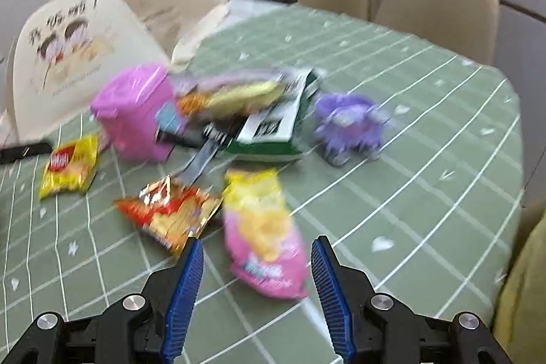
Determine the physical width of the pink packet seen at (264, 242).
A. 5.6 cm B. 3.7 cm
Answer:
A
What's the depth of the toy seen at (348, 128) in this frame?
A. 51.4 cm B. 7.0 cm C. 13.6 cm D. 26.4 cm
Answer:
D
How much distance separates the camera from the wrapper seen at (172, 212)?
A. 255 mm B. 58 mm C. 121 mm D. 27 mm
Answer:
A
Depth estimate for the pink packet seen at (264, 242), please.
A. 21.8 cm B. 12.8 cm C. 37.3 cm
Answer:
A
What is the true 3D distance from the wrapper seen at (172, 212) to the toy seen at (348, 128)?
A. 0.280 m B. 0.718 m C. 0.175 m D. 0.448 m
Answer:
C
